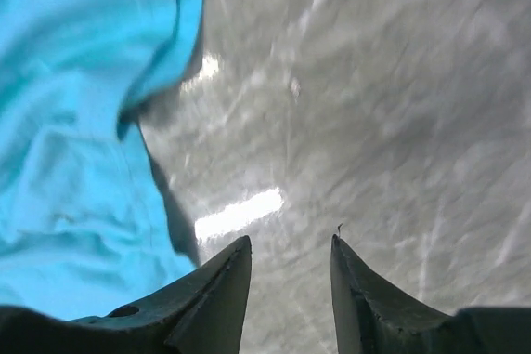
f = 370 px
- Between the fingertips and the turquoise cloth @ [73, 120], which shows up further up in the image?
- the turquoise cloth @ [73, 120]
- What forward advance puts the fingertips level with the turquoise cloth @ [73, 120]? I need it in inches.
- 3.1 in
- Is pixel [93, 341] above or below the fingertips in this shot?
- below
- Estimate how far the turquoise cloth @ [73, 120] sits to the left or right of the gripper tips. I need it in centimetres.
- left by 12.0 cm
